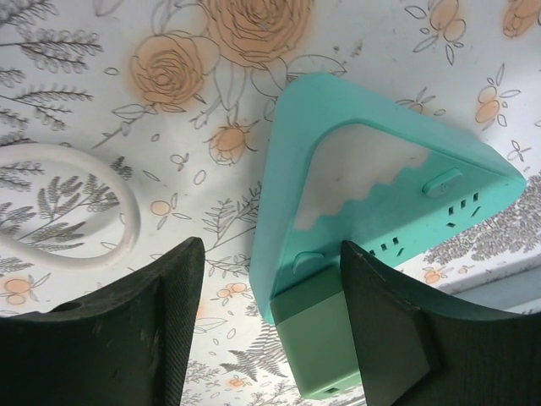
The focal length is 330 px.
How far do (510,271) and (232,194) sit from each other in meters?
0.246

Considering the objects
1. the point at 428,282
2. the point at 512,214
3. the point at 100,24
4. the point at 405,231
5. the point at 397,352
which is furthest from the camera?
the point at 428,282

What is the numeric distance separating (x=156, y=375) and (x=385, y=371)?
0.204 ft

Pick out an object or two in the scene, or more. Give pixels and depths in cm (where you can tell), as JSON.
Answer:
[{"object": "green plug", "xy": [326, 347], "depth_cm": 13.7}, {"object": "white cable", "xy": [129, 216]}, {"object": "teal triangular socket", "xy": [356, 186], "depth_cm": 12.1}]

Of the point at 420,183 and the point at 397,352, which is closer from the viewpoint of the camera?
the point at 397,352

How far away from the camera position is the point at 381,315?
0.089m

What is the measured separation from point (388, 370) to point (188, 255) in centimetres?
7.5

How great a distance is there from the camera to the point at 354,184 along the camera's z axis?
0.393 feet

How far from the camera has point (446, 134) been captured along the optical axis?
5.45 inches

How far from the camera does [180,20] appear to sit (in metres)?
0.118

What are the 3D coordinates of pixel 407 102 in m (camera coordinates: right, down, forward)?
(0.067, -0.048, 0.157)

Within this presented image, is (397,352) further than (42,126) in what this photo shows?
No

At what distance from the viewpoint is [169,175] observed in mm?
154

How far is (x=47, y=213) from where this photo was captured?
0.152 m

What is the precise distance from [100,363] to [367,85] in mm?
142

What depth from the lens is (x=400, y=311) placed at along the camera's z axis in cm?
7.6

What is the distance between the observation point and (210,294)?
0.209 metres

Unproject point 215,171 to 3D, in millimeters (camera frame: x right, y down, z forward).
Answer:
(-24, -15, 158)
